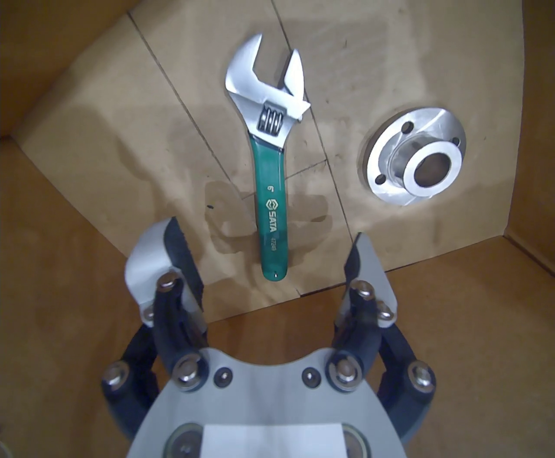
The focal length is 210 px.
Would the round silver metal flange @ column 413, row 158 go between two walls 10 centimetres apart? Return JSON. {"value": true}
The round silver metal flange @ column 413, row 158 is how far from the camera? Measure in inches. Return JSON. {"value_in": 4.0}
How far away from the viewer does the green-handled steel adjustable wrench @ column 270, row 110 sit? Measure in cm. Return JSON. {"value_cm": 10.8}
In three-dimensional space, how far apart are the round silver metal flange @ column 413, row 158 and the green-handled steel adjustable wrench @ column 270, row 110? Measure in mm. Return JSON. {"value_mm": 78}
